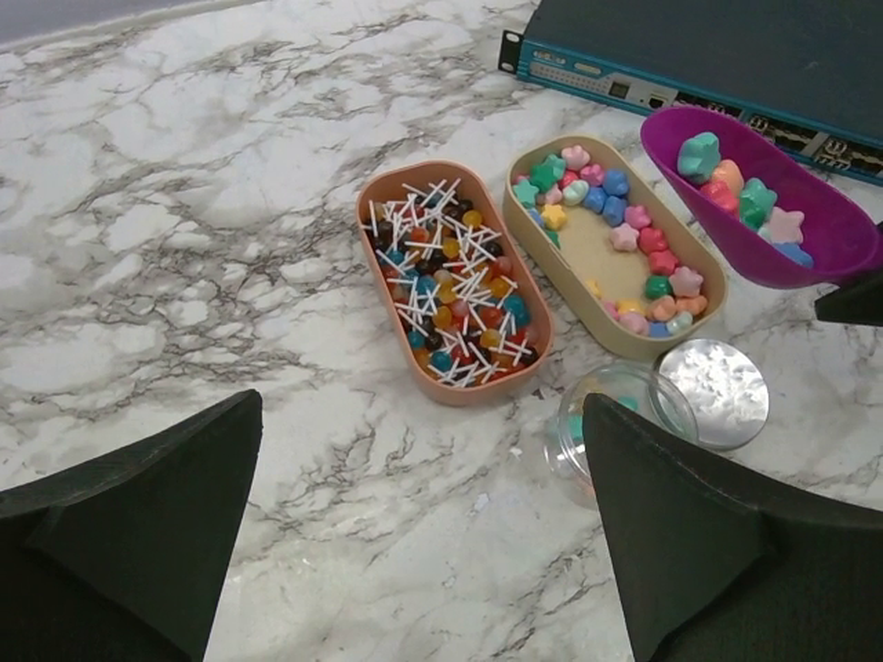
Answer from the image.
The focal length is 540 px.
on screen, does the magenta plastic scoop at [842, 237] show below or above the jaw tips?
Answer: In the picture, the magenta plastic scoop at [842, 237] is above the jaw tips.
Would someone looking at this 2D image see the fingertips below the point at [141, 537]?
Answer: No.
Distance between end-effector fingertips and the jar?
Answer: It's 0.29m.
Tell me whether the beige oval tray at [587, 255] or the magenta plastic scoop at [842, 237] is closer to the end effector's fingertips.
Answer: It would be the magenta plastic scoop.
